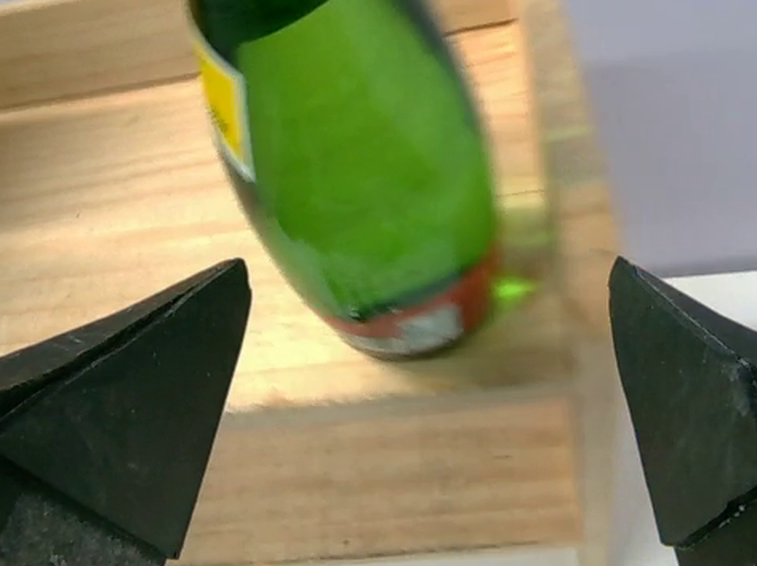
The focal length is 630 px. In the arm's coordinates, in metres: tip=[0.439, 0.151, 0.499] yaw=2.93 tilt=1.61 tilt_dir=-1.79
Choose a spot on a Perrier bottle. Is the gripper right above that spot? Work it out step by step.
Perrier bottle: pixel (348, 130)
Spot straight below the gripper: (469, 392)
Offset right in the picture ≈ -0.009 m
Offset up in the picture ≈ 0.012 m
Picture right, in the arm's axes = (cos(yaw), sin(yaw)) = (cos(2.93), sin(2.93)) = (-0.978, 0.210)
Picture up, in the arm's axes = (-sin(yaw), cos(yaw)) = (-0.210, -0.978)
Move = offset right * picture right + offset up * picture up = -0.009 * (-0.978, 0.210) + 0.012 * (-0.210, -0.978) = (0.006, -0.014) m
Target = tip + move = (0.439, 0.151) + (0.006, -0.014) = (0.445, 0.137) m
Length of the move = sqrt(0.006^2 + (-0.014)^2) = 0.015 m
Lined up (within 0.02 m)? 0.015 < 0.02, so yes
